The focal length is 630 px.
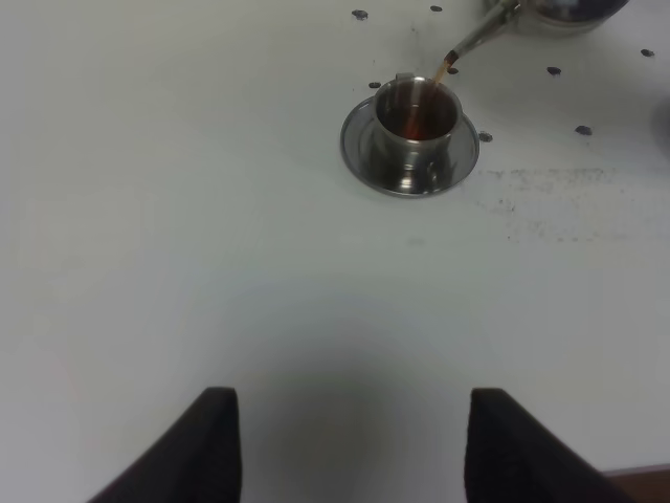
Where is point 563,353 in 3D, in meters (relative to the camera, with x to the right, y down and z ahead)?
(0.112, 0.050, 0.321)

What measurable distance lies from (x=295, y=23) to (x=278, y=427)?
30.6 centimetres

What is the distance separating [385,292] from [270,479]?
112 millimetres

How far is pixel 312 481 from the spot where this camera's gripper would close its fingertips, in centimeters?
17.1

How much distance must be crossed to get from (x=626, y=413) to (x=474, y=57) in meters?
0.268

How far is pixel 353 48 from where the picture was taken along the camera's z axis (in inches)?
17.97

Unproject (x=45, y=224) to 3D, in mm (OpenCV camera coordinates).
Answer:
(-163, -17, 354)

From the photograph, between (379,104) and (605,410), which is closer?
(605,410)

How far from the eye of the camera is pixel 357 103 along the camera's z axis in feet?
1.386

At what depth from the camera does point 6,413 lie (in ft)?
0.956

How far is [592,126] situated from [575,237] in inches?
3.80

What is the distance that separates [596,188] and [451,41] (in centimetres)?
15.7

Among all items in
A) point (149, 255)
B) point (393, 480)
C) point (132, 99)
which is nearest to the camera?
point (393, 480)

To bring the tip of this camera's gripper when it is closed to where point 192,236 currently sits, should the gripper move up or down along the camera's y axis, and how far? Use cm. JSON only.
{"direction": "up", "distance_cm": 4.0}

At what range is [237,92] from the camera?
1.394 feet

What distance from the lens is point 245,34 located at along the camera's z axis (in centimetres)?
46.2

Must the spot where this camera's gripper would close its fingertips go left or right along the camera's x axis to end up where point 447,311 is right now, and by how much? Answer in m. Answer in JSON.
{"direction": "right", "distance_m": 0.053}

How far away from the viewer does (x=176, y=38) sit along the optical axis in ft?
1.495

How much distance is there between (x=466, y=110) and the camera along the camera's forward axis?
1.390 feet

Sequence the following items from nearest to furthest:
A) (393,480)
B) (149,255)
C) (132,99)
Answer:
1. (393,480)
2. (149,255)
3. (132,99)

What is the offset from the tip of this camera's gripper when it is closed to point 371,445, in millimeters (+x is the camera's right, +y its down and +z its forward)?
(10, 57, 166)

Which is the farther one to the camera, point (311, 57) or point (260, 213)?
point (311, 57)

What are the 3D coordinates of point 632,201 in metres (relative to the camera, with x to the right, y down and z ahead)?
(0.174, -0.032, 0.382)

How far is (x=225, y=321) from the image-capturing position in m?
0.324

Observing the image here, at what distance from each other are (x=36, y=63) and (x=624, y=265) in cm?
39.6

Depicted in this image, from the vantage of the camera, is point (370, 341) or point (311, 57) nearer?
point (370, 341)

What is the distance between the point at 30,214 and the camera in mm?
358
